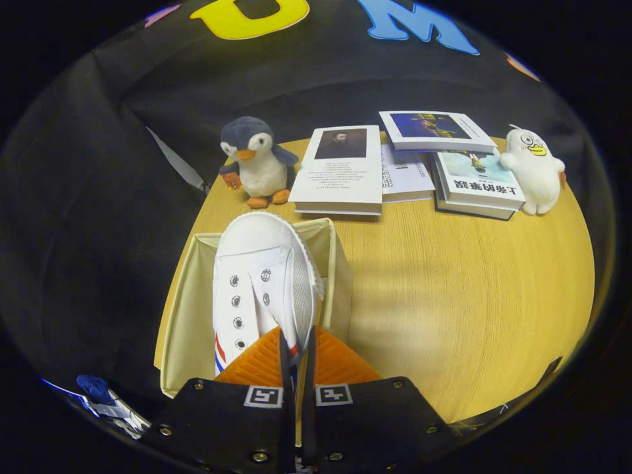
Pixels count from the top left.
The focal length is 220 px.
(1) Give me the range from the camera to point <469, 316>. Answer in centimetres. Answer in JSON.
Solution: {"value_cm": 25.7}
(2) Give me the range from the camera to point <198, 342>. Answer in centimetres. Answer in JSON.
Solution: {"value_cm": 23.7}
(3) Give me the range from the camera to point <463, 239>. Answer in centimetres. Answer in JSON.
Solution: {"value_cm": 32.4}
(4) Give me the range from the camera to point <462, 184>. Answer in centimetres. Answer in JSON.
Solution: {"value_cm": 30.2}
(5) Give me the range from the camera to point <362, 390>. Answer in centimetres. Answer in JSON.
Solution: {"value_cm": 6.2}
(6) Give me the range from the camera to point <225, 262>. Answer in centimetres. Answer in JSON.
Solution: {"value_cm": 15.5}
